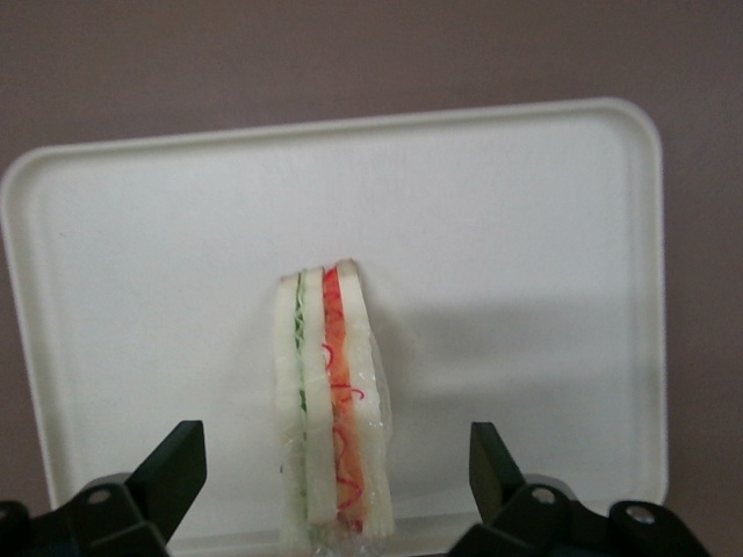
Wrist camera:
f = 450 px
Prompt: If I'm looking through this camera, how far away is the sandwich in millimeters? If something is missing from the image, reply null.
Response: about 214 millimetres

